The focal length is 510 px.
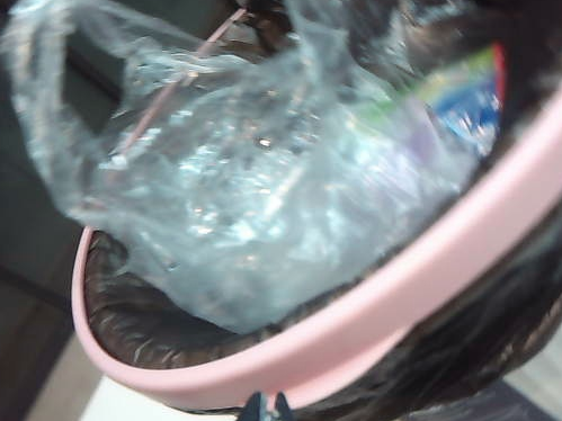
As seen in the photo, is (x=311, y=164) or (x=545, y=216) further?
(x=311, y=164)

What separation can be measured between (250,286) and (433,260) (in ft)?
0.209

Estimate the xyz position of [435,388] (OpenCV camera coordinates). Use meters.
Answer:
(0.047, 0.054, 0.154)

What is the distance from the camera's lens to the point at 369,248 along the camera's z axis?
15.6 cm

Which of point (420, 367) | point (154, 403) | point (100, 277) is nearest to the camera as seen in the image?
point (420, 367)

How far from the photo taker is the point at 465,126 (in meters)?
0.220

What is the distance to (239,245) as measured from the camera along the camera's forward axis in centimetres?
15.7

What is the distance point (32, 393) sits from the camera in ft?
8.297

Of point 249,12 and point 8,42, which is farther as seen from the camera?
point 249,12

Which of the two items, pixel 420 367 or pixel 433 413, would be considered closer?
pixel 420 367

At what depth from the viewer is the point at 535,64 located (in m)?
0.126

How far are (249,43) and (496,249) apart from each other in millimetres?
240

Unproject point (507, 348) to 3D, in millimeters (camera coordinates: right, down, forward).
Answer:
(66, 40, 146)

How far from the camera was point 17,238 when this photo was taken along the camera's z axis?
251.9 centimetres

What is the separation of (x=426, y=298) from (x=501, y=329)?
0.045 metres

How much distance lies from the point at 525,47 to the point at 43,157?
16.2 cm

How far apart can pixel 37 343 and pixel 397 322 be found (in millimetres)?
2794

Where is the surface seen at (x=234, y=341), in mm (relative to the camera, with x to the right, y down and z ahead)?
(-13, 36, 143)

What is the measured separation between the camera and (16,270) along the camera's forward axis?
8.244 feet

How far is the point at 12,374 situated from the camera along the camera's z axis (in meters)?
2.494

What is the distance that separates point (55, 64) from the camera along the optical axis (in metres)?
0.201

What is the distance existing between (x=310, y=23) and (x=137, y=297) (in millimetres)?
127

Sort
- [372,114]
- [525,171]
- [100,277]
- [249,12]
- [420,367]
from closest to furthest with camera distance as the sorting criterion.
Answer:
[525,171] → [420,367] → [372,114] → [100,277] → [249,12]
